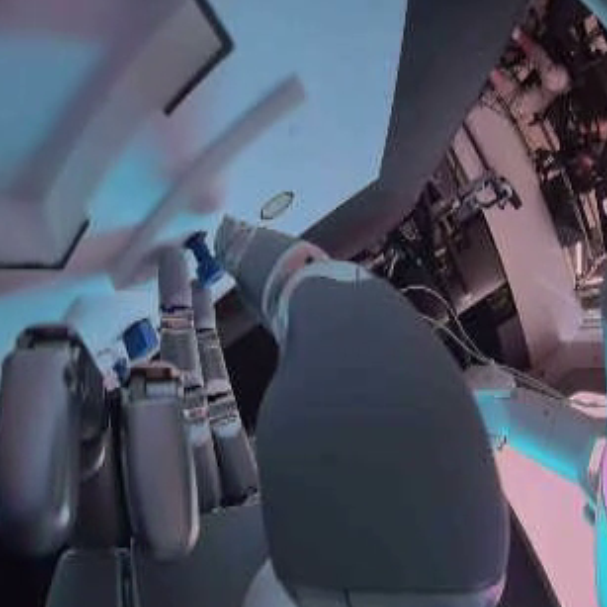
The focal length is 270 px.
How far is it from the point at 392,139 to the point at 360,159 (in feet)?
0.10

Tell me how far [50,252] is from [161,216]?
2.04 inches

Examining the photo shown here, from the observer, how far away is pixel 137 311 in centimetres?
15.1

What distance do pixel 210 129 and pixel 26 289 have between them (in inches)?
3.42

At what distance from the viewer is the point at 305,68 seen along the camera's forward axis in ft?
0.27

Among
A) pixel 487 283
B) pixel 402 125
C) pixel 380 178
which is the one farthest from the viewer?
pixel 487 283

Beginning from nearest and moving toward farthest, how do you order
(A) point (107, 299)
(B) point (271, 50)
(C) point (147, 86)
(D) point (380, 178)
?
(C) point (147, 86) → (B) point (271, 50) → (A) point (107, 299) → (D) point (380, 178)

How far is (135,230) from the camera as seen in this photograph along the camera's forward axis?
0.10 metres

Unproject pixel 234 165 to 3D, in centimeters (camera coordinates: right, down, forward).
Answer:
(-2.6, -4.5, 9.9)

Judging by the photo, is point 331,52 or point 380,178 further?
point 380,178

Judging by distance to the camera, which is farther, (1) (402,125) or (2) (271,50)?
(1) (402,125)

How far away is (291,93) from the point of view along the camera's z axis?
9.1cm

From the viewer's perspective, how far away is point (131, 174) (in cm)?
7.2

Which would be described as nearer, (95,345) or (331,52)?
(331,52)

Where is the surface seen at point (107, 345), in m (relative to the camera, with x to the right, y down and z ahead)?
(-0.141, 0.021, 0.158)

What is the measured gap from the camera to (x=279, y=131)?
101 mm

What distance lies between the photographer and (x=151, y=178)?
8.1 centimetres

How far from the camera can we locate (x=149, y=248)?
4.22 inches

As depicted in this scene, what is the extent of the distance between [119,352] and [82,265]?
5.23 inches

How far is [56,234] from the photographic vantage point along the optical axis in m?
0.05

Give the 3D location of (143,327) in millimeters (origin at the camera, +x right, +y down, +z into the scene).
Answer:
(-108, 11, 159)

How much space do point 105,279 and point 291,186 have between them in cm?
10.7

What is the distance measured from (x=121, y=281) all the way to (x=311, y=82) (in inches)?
4.43
